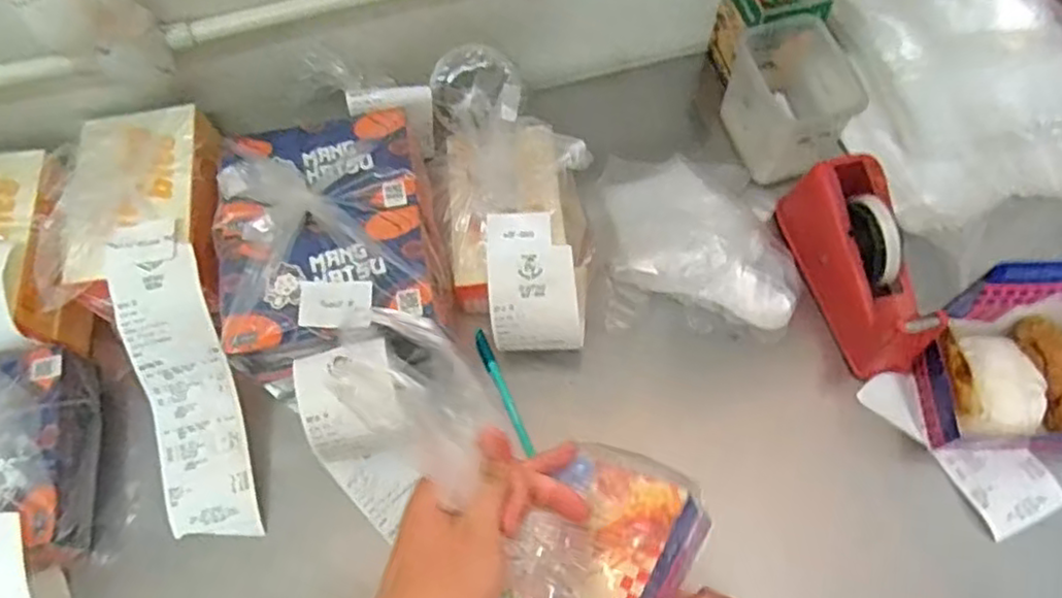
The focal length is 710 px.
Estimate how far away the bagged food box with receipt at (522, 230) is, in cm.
67.7
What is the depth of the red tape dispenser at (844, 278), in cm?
65.7
